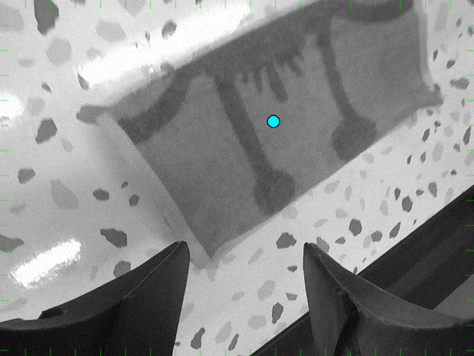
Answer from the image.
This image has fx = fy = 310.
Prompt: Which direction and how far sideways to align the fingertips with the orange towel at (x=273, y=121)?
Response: Right 1.7 cm.

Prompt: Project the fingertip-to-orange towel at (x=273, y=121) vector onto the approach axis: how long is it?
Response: 11.4 cm.

